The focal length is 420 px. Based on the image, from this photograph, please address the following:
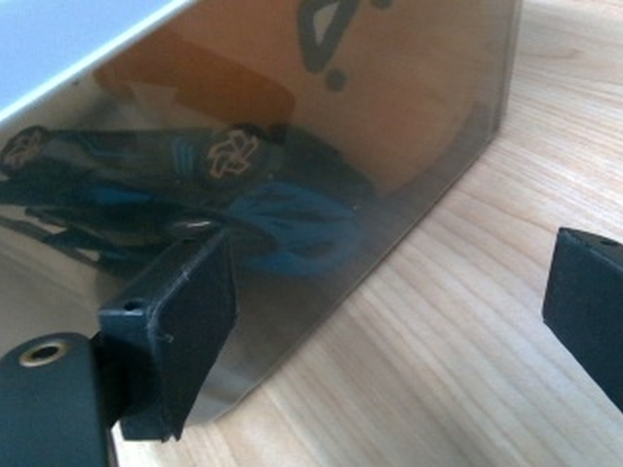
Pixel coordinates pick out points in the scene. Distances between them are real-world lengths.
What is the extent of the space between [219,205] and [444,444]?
0.315 ft

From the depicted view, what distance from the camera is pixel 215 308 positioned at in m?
0.086

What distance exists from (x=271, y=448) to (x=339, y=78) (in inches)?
4.58

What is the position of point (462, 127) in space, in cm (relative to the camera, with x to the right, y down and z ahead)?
(5.9, -4.2, 16.2)

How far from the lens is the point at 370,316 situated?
0.156 metres

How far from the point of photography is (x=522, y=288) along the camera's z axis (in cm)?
14.2

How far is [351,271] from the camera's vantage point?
15.7 cm

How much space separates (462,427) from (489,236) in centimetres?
7.1

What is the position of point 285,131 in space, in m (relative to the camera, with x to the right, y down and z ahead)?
(-0.005, -0.022, 0.093)

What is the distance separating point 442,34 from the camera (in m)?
0.117

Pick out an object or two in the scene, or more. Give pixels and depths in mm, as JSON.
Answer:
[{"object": "translucent wall", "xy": [326, 146], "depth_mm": 103}]

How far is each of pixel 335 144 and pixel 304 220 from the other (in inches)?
0.87

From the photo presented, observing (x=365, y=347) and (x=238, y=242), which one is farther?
(x=365, y=347)

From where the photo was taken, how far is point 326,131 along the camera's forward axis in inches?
3.94

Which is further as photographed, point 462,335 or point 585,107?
point 585,107

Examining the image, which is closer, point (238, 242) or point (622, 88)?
point (238, 242)

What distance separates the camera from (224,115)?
83mm

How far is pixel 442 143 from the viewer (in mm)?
158
